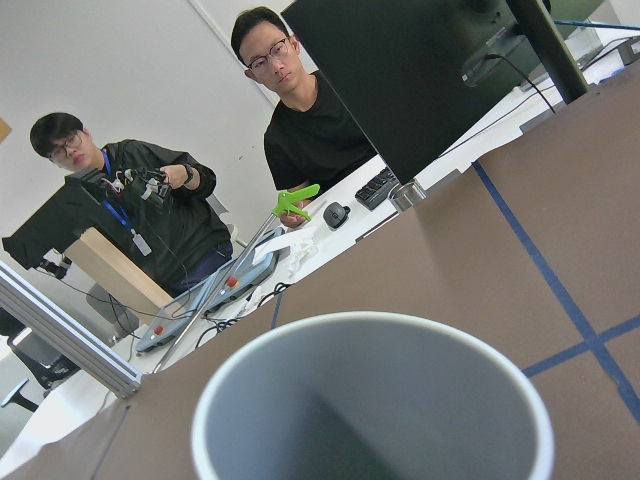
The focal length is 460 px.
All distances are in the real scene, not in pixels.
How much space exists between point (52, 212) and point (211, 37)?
4.550 feet

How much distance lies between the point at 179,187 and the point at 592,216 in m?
1.63

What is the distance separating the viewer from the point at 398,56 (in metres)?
0.69

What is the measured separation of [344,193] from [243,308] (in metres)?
0.45

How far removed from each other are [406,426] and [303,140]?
1462 millimetres

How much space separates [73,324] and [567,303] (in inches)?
33.76

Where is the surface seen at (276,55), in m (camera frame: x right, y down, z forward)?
(-0.138, -0.563, 1.422)

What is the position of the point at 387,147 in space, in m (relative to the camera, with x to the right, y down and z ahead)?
(0.104, -0.143, 0.725)

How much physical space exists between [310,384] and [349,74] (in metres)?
0.59

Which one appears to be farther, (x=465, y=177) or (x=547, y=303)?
(x=465, y=177)

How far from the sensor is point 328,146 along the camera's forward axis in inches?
61.39

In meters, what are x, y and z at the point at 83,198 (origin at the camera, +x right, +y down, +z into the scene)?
(-0.753, -0.127, 1.464)

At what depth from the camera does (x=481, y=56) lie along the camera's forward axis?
2.380ft

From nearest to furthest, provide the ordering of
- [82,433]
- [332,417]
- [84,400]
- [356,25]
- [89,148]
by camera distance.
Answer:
[332,417] < [356,25] < [82,433] < [84,400] < [89,148]

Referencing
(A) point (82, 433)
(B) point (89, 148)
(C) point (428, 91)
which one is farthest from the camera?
(B) point (89, 148)

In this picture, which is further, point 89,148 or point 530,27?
point 89,148

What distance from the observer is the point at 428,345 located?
0.508 feet

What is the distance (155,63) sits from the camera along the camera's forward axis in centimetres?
247.5

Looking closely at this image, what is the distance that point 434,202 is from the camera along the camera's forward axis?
2.320 ft

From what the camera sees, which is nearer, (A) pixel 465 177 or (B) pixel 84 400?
(A) pixel 465 177

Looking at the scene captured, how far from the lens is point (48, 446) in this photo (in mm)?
1087

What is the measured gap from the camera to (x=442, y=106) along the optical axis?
73.1 cm

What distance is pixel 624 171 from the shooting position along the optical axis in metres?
0.48
